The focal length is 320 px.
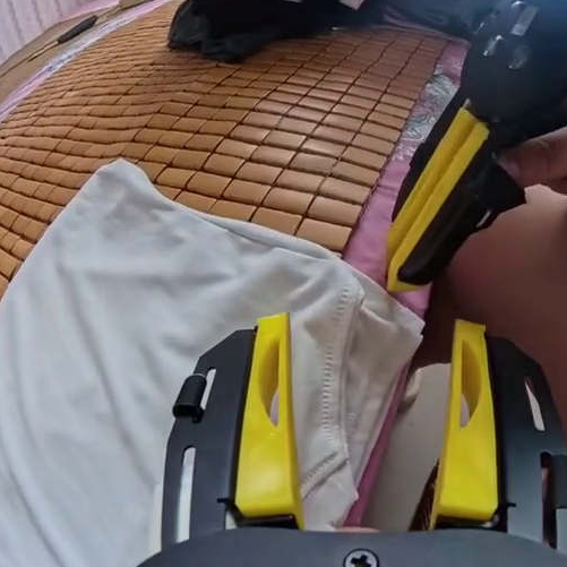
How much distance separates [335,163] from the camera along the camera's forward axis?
316 millimetres

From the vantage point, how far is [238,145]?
0.35 metres

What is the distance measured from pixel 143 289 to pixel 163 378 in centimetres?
8.0

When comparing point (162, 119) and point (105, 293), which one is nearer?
point (105, 293)

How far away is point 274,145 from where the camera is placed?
0.34 meters

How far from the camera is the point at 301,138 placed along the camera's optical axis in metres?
0.34

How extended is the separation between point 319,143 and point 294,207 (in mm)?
98

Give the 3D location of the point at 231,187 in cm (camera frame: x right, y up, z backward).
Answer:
(-5.4, 9.4, -31.3)

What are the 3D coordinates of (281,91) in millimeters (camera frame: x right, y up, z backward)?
(-17, 261, -400)

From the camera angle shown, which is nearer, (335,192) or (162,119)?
(335,192)

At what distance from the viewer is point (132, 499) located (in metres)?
0.19

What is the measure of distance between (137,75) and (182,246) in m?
0.47

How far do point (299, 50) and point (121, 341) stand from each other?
0.51 m

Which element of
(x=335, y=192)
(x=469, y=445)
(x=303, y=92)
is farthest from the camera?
(x=303, y=92)

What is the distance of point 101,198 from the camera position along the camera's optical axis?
1.064 ft

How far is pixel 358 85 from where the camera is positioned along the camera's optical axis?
39.3 cm

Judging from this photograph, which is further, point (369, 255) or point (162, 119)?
point (162, 119)

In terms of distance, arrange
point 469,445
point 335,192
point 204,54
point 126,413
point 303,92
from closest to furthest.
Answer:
point 469,445
point 126,413
point 335,192
point 303,92
point 204,54

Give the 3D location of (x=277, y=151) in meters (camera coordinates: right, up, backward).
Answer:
(-0.012, 0.141, -0.333)

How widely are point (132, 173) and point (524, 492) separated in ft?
1.30

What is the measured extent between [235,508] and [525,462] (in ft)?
0.23

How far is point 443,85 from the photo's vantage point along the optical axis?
0.41 meters

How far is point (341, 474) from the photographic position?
6.78 inches
